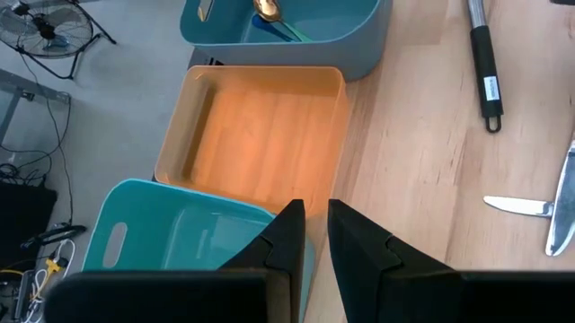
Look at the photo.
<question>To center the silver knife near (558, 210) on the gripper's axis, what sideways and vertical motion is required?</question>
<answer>Right: 25.3 centimeters, down: 8.4 centimeters.</answer>
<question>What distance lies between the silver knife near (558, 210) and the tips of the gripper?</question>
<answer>30.8 centimeters.</answer>
